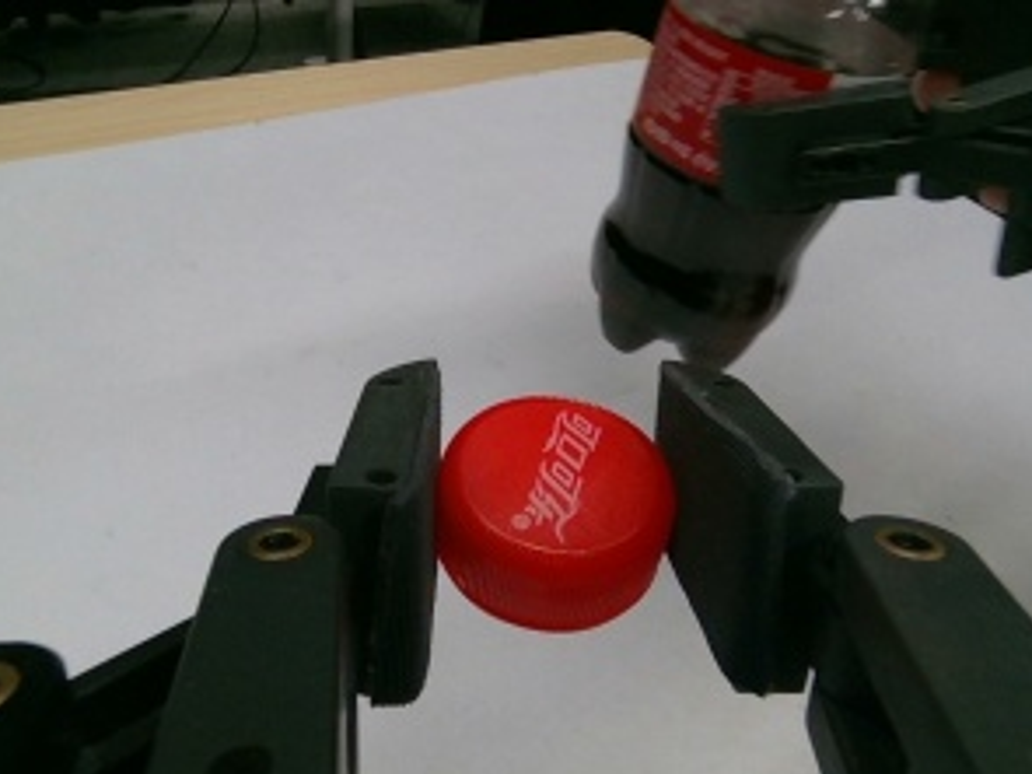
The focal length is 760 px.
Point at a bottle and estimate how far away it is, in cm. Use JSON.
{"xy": [694, 257], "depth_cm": 20.8}
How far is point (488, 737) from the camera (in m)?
0.212
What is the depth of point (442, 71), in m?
0.535
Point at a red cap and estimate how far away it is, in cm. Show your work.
Position in the image: (554, 481)
Opposite edges: (556, 401), (556, 628)
Apparent size = 628 - 401 = 227 px
Real size: about 3.2 cm
Depth = focal length * real size / apparent size = 760 * 3.2 / 227 = 10.7 cm
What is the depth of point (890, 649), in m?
0.063
